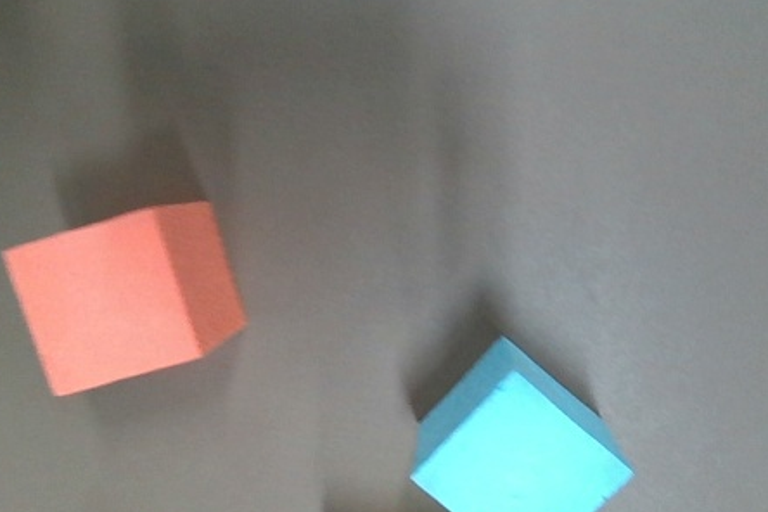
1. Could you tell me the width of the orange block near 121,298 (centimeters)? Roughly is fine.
Around 8 cm across.
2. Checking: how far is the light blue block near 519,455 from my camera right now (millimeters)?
Approximately 247 mm.
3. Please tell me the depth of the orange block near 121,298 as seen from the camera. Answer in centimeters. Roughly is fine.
Close to 24 cm.
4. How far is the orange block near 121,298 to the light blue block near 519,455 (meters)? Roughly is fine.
Approximately 0.16 m.
